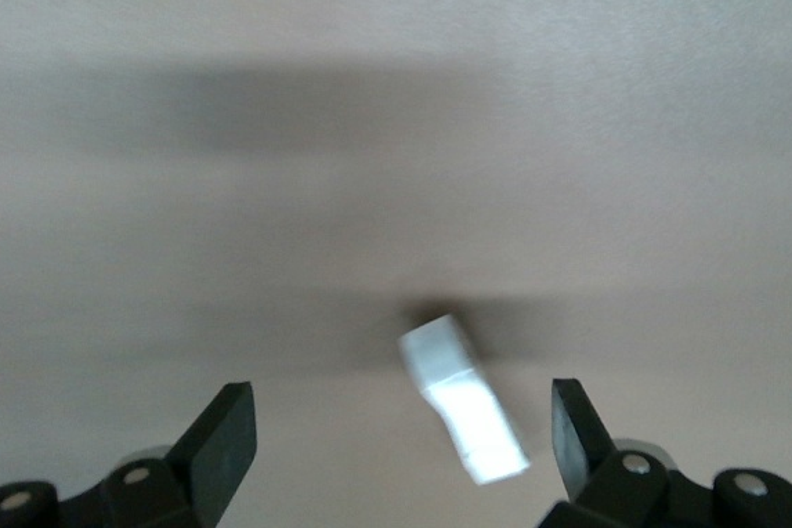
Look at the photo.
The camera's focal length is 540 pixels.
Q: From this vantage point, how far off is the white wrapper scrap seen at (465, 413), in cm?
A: Depth: 19.5 cm.
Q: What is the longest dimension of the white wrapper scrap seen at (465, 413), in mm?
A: 67 mm, roughly.
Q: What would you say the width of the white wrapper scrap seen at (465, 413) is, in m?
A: Around 0.022 m, I'd say.
